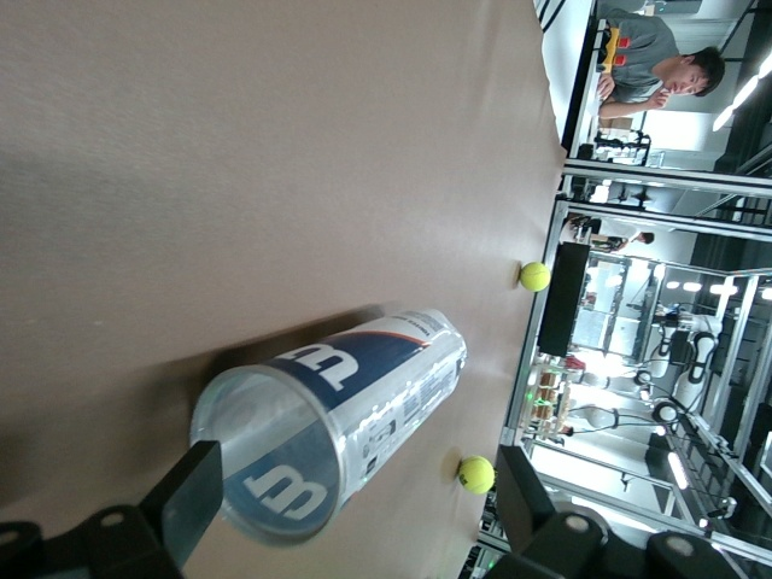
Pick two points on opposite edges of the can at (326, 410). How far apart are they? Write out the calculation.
Actual size ~ 7.4 cm
Edge pixels: (272, 357), (383, 465)
Size in the image = sqrt((383 - 272)**2 + (465 - 357)**2) = 155 px
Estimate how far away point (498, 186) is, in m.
0.670
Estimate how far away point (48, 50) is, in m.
0.123
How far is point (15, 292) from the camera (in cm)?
12.8
